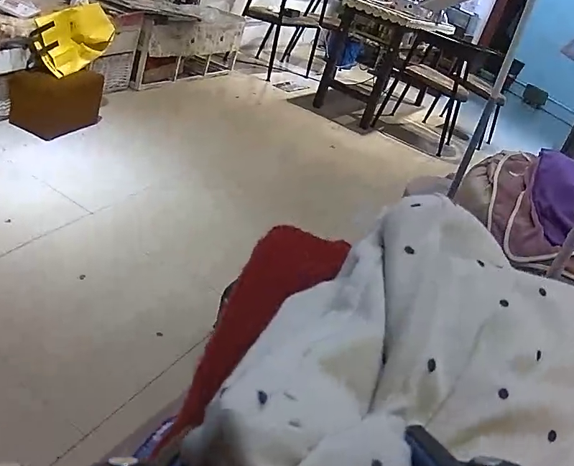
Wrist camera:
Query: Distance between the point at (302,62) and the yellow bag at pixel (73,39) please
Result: The 3D distance between the point at (302,62) and the yellow bag at pixel (73,39) comes to 7.2 ft.
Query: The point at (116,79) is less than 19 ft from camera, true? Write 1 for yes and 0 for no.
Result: 1
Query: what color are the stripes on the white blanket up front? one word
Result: Dots
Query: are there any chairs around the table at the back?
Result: Yes, there are chairs around the table.
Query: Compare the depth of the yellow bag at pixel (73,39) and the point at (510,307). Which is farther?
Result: Between the yellow bag at pixel (73,39) and the point at (510,307), the one lying at greater depth is the yellow bag at pixel (73,39).
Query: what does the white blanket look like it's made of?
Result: Soft, fleecy fabric
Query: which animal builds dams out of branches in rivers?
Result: The beaver
